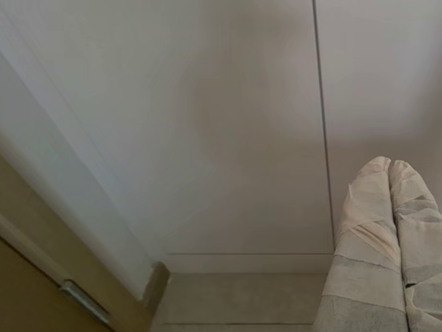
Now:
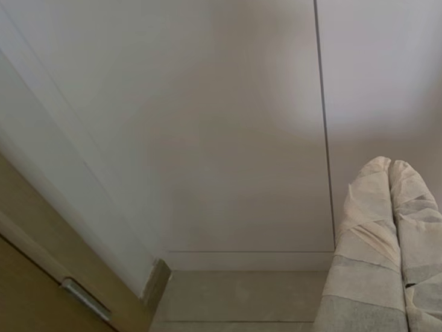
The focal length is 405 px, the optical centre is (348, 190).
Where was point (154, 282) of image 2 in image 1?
[153, 284]
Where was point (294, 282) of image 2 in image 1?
[293, 284]
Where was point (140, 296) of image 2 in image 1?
[139, 299]
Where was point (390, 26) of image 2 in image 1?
[389, 28]
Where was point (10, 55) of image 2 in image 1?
[10, 57]
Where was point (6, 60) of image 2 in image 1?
[6, 63]
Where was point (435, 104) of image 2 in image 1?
[434, 105]
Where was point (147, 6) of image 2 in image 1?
[146, 9]
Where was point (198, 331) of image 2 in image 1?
out of view
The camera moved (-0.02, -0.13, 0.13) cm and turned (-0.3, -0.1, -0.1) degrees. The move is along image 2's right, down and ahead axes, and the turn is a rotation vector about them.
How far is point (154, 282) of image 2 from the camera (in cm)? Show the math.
Match in image 1: (153, 284)
Lens distortion: small
Corrected for the turn = (153, 284) rotated by (0.3, 0.1, 0.1) degrees = (154, 281)
Disparity in y = 281 - 282 = -1 px, too small to triangulate
Depth ≈ 105.8 cm
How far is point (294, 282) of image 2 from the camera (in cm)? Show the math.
Match in image 1: (293, 284)
Lens distortion: small
Corrected for the turn = (293, 284) rotated by (0.3, 0.1, 0.1) degrees = (294, 282)
Disparity in x = 294 - 294 = 0 px, too small to triangulate
Depth ≈ 115.2 cm
